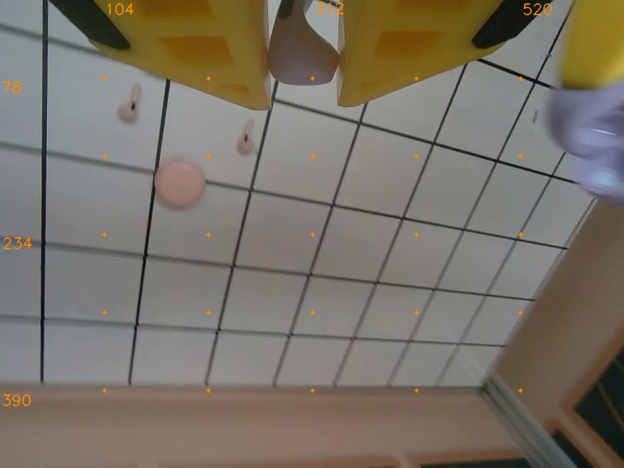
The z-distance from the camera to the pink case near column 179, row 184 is 38.9 cm.
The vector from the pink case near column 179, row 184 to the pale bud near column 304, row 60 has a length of 32.8 cm.
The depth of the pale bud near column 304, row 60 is 9.0 cm.
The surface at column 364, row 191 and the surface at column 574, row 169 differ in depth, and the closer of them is the surface at column 574, row 169.
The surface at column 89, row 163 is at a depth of 37.5 cm.
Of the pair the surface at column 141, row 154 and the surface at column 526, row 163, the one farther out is the surface at column 526, row 163.
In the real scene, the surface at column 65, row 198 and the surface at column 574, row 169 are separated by 42.3 cm, point to point.
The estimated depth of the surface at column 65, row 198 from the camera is 38.4 cm.
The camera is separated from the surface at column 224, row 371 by 54.1 cm.
